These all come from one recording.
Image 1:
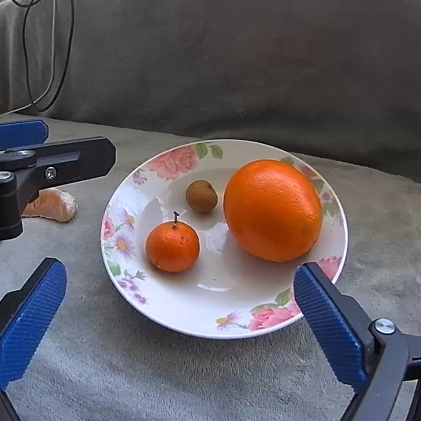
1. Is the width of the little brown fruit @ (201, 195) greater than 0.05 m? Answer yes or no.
No
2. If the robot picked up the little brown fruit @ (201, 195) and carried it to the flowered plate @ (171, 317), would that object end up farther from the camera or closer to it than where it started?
Closer
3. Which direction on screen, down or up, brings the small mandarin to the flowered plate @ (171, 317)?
Down
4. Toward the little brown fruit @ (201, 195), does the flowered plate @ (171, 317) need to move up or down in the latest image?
Up
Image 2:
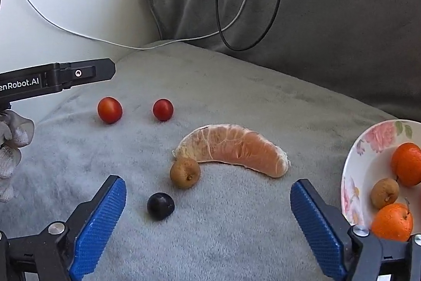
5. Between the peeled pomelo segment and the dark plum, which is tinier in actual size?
The dark plum
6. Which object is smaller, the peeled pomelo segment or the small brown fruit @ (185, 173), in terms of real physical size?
The small brown fruit
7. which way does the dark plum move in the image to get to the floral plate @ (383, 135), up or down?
Up
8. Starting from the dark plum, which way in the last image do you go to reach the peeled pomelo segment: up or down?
Up
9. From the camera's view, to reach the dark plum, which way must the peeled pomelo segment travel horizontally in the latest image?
Left
